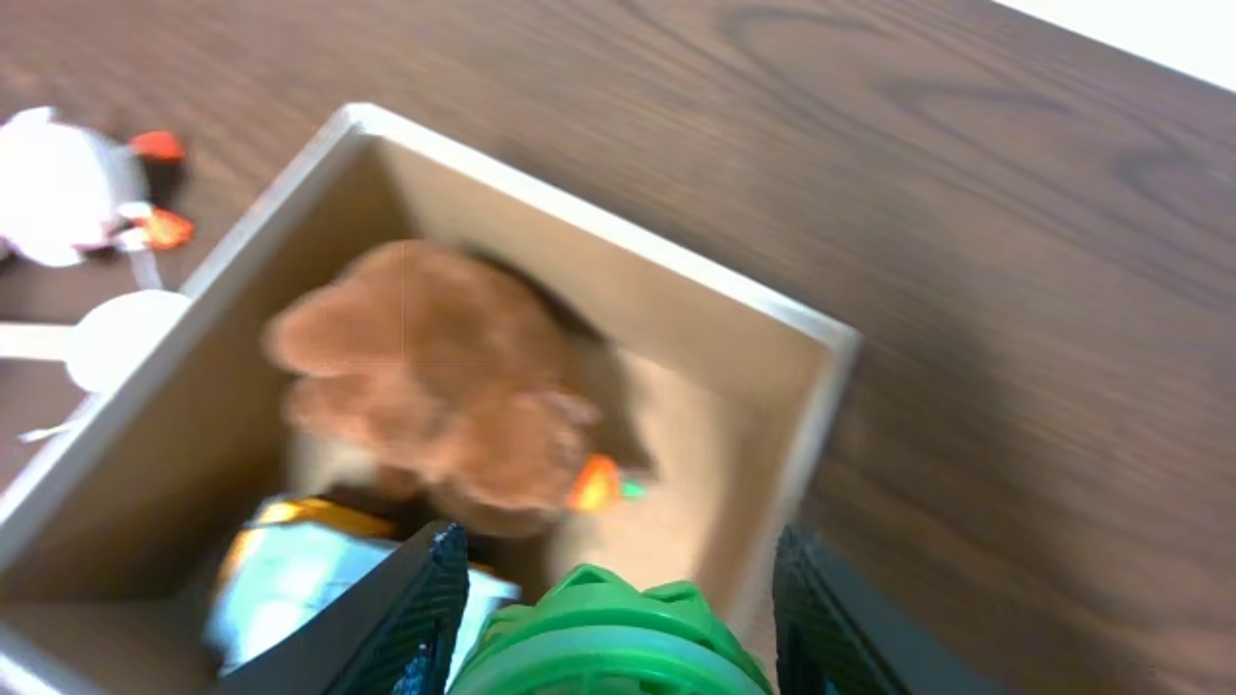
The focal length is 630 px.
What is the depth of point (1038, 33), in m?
0.390
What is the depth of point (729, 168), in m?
0.342
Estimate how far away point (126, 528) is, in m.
0.207
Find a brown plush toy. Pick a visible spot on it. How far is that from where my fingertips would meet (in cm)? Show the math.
Where the fingertips would meet: at (611, 575), depth ≈ 9.5 cm
Brown plush toy: at (421, 346), depth ≈ 21.1 cm
Forward = object depth - fingertip depth = 21.1 - 9.5 = 11.6 cm
Right of the fingertips ≈ -6.4 cm
Down from the fingertips ≈ -3.4 cm
Straight-line distance = √(forward² + right² + down²) = √(11.6² + (-6.4)² + (-3.4)²) = 13.7 cm
